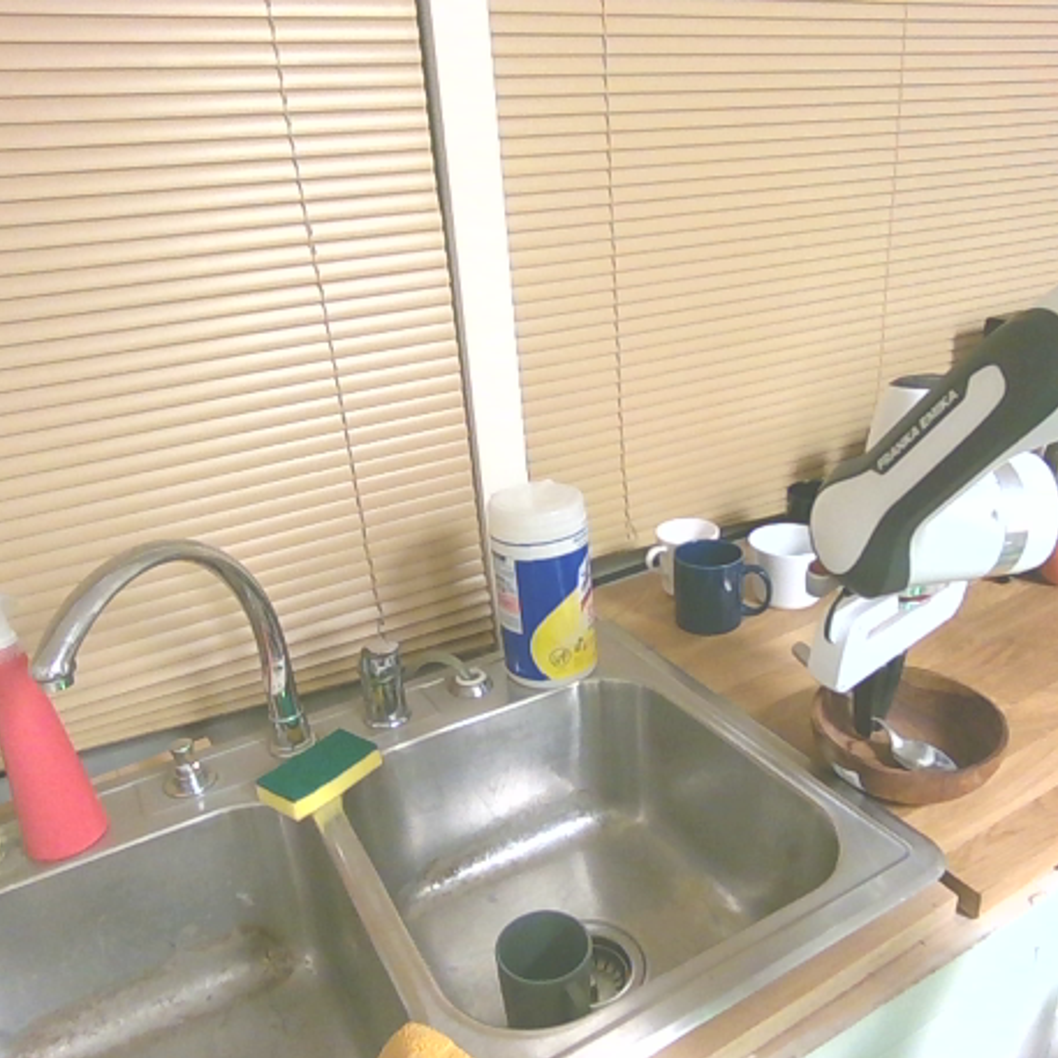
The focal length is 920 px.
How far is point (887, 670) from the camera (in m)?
0.839
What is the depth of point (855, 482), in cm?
63.5
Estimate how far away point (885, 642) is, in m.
0.799
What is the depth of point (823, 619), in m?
0.770
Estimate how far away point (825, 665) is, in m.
0.775
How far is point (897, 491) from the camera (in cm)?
59.8
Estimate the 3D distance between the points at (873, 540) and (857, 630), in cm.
15.7
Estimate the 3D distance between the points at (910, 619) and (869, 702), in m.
0.095
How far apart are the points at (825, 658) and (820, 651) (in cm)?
0.7
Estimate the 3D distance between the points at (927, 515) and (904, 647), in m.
0.270
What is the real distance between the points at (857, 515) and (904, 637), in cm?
23.7
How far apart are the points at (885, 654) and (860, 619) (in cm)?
7.4
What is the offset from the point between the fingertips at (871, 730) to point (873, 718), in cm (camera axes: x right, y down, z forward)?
-0.5, -1.5, -2.3
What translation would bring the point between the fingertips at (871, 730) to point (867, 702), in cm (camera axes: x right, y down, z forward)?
-1.3, -3.1, -2.6
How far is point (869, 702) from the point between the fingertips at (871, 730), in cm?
4.4
